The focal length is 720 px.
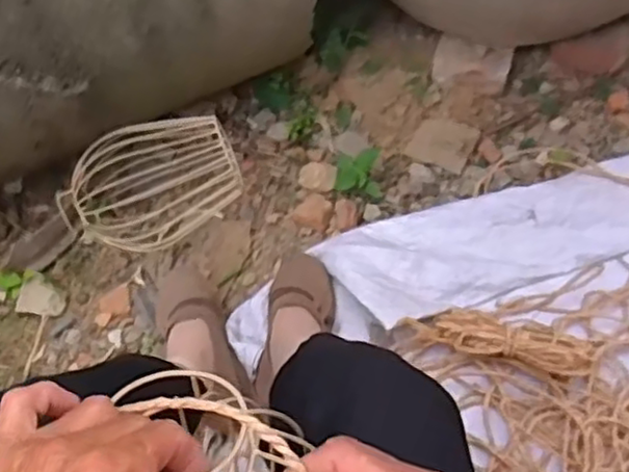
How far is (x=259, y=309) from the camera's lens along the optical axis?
992mm

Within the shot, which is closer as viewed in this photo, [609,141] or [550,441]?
[550,441]

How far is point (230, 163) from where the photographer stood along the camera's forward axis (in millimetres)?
1089

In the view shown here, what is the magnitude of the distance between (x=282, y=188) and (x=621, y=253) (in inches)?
19.89

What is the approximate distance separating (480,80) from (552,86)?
0.419 feet

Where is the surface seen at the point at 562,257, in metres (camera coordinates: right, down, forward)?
(0.353, 0.030, 1.046)

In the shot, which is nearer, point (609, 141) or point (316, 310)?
point (316, 310)

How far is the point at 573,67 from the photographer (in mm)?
1227

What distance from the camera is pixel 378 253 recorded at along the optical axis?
1012 mm

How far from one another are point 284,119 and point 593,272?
540mm

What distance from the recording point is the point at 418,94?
119.4 cm

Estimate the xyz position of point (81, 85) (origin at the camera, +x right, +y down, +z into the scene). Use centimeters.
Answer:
(-30.1, -19.4, 91.3)

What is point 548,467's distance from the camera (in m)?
0.881

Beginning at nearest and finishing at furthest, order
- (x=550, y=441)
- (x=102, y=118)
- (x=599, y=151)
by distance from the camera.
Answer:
(x=550, y=441), (x=102, y=118), (x=599, y=151)

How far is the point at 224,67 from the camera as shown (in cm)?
107.2

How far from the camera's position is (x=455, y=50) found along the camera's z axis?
119.5 cm

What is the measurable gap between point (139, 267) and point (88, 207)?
0.396 feet

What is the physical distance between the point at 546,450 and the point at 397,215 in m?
0.381

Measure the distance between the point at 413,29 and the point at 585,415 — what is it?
0.754 m

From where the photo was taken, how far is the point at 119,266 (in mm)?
1088

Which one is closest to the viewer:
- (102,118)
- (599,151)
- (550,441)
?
(550,441)

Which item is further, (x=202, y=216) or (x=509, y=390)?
(x=202, y=216)

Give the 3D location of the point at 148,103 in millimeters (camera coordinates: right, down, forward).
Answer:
(-249, -199, 1064)
